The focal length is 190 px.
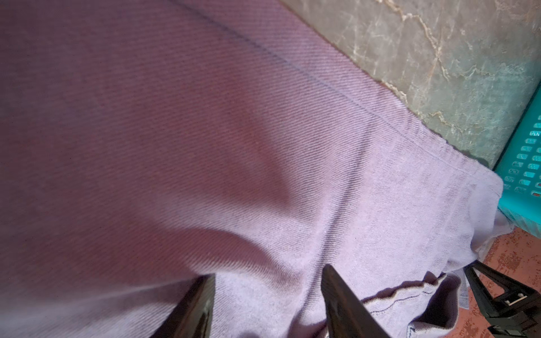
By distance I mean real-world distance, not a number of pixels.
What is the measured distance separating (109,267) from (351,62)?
14.1 centimetres

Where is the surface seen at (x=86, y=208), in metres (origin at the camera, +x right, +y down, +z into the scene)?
(-0.064, 0.013, 0.066)

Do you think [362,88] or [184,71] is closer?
[184,71]

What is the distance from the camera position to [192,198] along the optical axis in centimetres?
8.3

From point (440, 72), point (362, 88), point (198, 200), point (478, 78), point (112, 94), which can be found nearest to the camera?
point (112, 94)

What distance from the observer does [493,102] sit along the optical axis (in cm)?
20.9

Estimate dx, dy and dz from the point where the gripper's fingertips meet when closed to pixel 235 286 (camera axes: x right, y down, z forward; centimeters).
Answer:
(-1.7, 1.0, 0.9)

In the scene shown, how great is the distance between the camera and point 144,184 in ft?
0.24

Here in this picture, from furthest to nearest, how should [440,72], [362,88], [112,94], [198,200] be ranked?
[440,72]
[362,88]
[198,200]
[112,94]

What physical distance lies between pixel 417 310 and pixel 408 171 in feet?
0.79

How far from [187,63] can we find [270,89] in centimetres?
3.5

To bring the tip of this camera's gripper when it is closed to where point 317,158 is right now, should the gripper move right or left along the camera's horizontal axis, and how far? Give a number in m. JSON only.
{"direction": "right", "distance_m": 0.029}

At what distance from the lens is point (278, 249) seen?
0.11 metres

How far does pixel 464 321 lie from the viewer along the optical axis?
532mm

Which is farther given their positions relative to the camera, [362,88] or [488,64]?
[488,64]

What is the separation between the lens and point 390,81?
0.12m

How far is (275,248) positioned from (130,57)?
0.11 m

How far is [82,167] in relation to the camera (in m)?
0.06

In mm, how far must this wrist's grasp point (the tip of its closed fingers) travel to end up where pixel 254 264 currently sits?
12

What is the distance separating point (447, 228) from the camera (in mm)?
234

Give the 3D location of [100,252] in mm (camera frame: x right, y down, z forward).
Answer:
(-63, 30, 71)

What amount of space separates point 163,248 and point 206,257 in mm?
19

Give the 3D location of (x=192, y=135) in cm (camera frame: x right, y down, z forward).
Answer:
(-3.0, -1.2, 7.6)

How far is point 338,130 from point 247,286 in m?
0.10

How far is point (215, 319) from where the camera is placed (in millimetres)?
104

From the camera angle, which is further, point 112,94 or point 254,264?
point 254,264

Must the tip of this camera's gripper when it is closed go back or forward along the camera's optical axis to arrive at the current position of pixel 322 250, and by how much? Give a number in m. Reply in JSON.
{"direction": "forward", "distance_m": 0.039}
